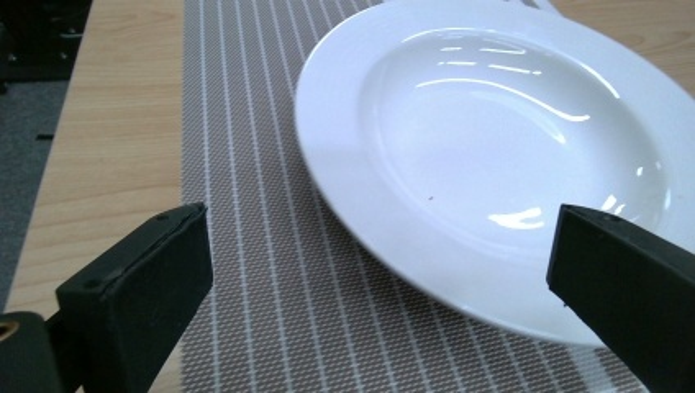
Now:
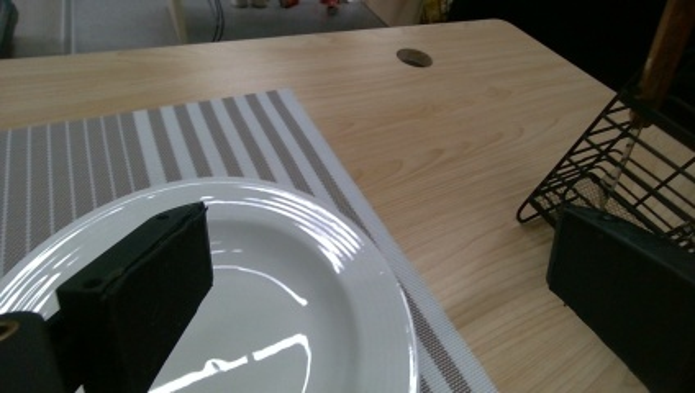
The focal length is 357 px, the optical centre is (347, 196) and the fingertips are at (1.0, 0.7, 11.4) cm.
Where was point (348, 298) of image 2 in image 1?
[639, 122]
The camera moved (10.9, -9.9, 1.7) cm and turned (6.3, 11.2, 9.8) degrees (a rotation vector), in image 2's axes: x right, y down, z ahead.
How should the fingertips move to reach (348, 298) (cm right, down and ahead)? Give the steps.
Match in image 1: (639, 122)
Lens distortion: small
Without the rotation = (639, 122) rotated by (-6.3, -11.2, -9.8) degrees = (522, 132)
Shift in x = 522 - 348 = 174 px
Pixels from centre = 522 - 347 = 175 px
Depth = (focal length * move right - pixels from centre * move ahead) / shift = (357 * 10.9 - 175 * 1.7) / 174 = (3891.3 - 297.5) / 174 = 3593.8 / 174 = 20.7 cm
Right of the camera = (x - centre x) * depth / focal length = (348 - 347) * 20.7 / 357 = 0.1 cm
Down from the camera = (y - centre y) * depth / focal length = (298 - 196) * 20.7 / 357 = 5.9 cm
Offset = (right, down, depth) - fingertips = (0.1, 5.9, 20.7) - (1.0, 0.7, 11.4) = (-0.9, 5.2, 9.3) cm
Between the fingers? no
